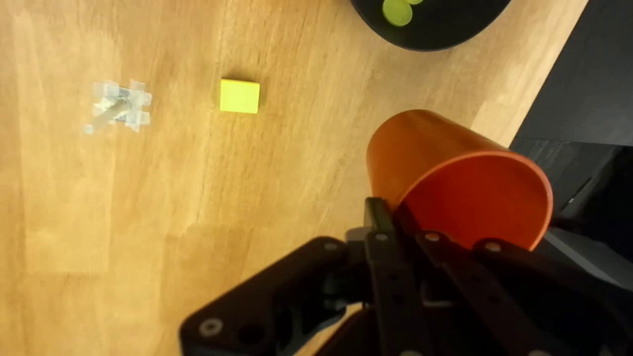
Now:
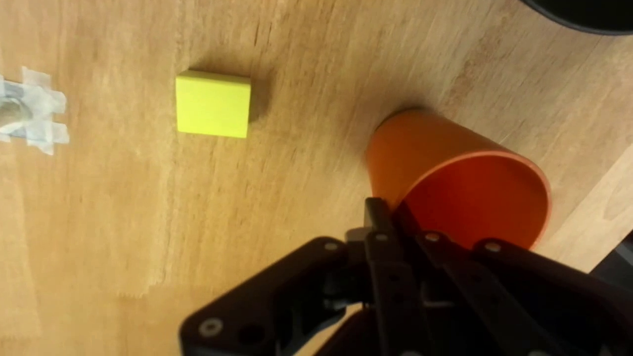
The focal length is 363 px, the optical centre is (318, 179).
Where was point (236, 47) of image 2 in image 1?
[247, 65]
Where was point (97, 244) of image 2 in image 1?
[156, 194]
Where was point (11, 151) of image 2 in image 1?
[114, 130]
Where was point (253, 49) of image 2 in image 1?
[257, 66]
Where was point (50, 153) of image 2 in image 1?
[137, 131]
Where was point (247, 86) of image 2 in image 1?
[257, 83]
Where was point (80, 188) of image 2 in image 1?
[151, 154]
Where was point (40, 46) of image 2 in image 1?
[142, 68]
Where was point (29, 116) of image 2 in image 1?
[130, 108]
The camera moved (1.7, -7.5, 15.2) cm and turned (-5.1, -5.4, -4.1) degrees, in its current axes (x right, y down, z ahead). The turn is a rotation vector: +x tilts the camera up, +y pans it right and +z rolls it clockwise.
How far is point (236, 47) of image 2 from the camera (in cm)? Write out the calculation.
In image 1: (247, 65)
Lens distortion: small
With the camera's turn undone = (247, 65) rotated by (5.1, 5.4, 4.1) degrees = (290, 26)
Shift in x = 290 - 236 = 54 px
Pixels from centre = 290 - 318 = -28 px
Depth = (focal length * move right - pixels from centre * move ahead) / shift = (363 * 1.7 - (-28) * 15.2) / 54 = (617.1 - (-425.6)) / 54 = 1042.7 / 54 = 19.3 cm
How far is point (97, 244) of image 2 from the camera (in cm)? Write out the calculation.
In image 1: (156, 194)
Lens distortion: small
With the camera's turn undone = (156, 194) rotated by (5.1, 5.4, 4.1) degrees = (196, 152)
Shift in x = 196 - 97 = 99 px
Pixels from centre = 196 - 318 = -122 px
Depth = (focal length * move right - pixels from centre * move ahead) / shift = (363 * 1.7 - (-122) * 15.2) / 99 = (617.1 - (-1854.4)) / 99 = 2471.5 / 99 = 25.0 cm
